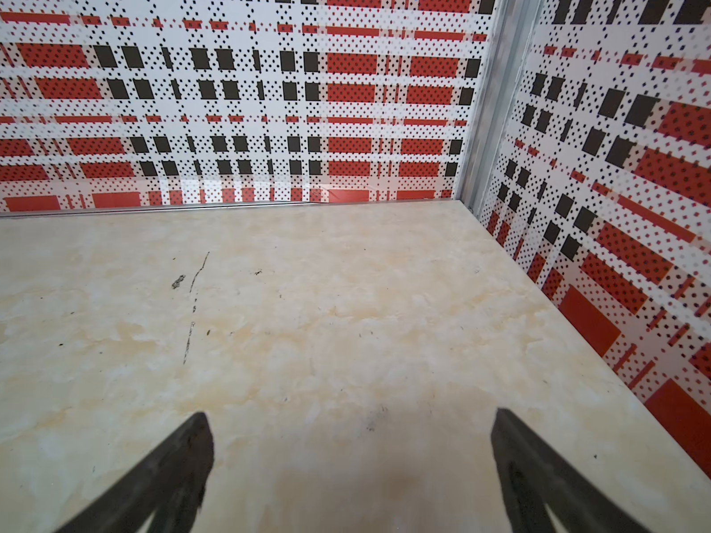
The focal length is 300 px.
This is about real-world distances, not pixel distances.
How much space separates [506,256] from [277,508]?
0.333m

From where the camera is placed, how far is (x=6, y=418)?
0.655 feet

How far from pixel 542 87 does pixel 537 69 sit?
2.5 cm

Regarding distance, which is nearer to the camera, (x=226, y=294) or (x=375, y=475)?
(x=375, y=475)

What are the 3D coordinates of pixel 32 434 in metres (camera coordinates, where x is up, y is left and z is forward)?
(-0.101, 0.210, 0.193)

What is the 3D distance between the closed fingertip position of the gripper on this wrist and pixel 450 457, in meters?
0.134

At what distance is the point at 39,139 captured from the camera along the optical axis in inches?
15.72

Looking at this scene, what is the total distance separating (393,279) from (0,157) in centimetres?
55.7

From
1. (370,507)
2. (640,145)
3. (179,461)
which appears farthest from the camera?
(640,145)

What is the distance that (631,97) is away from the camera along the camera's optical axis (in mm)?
271

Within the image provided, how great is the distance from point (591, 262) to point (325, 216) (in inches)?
12.58

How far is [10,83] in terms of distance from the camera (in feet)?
1.177

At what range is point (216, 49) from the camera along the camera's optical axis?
14.67 inches

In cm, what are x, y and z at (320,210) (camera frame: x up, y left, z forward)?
(7.9, 5.3, 44.3)

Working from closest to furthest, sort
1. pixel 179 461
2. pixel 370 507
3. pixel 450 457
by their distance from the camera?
pixel 179 461 < pixel 370 507 < pixel 450 457

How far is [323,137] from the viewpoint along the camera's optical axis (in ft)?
1.487

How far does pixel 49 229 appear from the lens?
0.370 m

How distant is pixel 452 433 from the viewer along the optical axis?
207 millimetres

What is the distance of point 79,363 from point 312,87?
38.6 centimetres

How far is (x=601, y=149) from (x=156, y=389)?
0.448 metres

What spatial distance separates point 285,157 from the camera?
1.524ft

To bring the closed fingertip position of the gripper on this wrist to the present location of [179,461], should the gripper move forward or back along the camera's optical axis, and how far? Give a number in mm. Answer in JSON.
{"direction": "back", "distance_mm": 17}

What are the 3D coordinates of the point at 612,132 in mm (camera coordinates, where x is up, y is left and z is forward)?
(122, -249, 291)

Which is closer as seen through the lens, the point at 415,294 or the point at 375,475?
the point at 375,475

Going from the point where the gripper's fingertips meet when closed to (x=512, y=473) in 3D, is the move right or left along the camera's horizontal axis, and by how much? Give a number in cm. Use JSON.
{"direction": "right", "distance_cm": 4.4}

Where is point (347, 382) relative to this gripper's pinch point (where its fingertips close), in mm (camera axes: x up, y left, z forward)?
(-34, 6, 135)

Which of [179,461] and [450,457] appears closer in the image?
[179,461]
